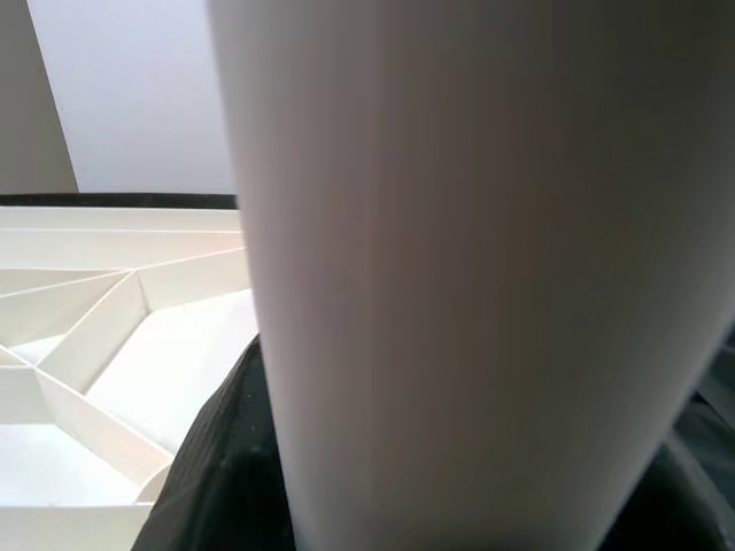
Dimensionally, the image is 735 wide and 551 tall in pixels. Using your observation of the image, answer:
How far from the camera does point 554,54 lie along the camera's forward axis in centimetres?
4.0

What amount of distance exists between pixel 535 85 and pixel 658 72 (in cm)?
1.1

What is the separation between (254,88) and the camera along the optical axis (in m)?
0.05

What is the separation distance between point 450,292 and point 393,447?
0.02 m

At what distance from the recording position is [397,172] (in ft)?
0.14

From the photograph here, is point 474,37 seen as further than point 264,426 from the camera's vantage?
No

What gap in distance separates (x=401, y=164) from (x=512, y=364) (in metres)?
0.03

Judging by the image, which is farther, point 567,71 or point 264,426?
point 264,426

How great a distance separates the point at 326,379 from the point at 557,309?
0.090ft

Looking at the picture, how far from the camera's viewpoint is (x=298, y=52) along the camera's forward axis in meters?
0.04

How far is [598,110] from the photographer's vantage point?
41 mm

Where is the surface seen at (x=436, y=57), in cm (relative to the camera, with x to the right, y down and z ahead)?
(0.6, -1.8, 4.0)

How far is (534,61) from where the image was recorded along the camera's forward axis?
40 millimetres

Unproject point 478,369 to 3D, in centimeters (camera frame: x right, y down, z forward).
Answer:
(1.2, 1.1, 5.2)

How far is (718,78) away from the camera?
1.59 inches

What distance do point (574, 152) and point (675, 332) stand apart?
27 mm

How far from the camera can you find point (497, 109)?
0.135 feet

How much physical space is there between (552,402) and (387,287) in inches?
0.95

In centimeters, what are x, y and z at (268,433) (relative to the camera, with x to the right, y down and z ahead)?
(-1.3, 2.2, 6.1)

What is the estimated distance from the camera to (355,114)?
4.3cm
